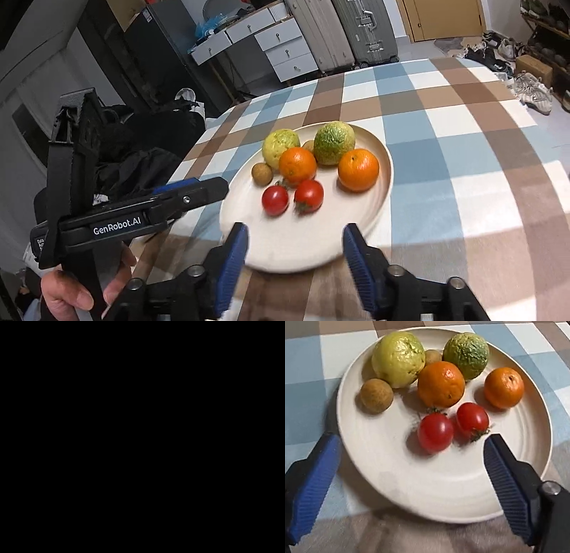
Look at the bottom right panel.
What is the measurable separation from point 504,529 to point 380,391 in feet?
0.52

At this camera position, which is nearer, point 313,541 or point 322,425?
point 313,541

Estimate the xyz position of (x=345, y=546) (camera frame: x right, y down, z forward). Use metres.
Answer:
(-0.056, 0.084, 0.167)

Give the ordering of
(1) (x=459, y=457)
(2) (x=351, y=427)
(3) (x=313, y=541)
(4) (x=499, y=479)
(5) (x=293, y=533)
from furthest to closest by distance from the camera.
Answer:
(1) (x=459, y=457), (2) (x=351, y=427), (3) (x=313, y=541), (4) (x=499, y=479), (5) (x=293, y=533)

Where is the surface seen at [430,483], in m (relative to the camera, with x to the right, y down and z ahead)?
(0.002, 0.038, 0.202)

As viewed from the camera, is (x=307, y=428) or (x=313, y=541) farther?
(x=307, y=428)

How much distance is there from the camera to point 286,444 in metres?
0.19

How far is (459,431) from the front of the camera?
0.23 meters

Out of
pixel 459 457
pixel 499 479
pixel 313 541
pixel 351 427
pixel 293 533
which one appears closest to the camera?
pixel 293 533

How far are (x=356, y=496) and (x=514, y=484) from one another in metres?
0.13

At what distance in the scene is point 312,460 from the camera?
9.7 cm

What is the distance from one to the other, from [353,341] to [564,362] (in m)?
0.30

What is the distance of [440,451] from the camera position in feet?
0.66

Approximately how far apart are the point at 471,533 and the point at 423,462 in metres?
0.07

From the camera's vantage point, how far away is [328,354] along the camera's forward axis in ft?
0.78

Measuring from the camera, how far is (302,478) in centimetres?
8.6

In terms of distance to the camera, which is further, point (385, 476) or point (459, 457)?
point (459, 457)

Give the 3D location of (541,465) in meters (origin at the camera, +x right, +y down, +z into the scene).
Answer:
(0.100, 0.030, 0.209)

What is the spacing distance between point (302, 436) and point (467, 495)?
144 millimetres

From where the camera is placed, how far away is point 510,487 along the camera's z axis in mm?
93

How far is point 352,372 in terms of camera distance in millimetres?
207

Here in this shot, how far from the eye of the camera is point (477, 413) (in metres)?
0.21

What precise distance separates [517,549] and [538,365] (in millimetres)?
233
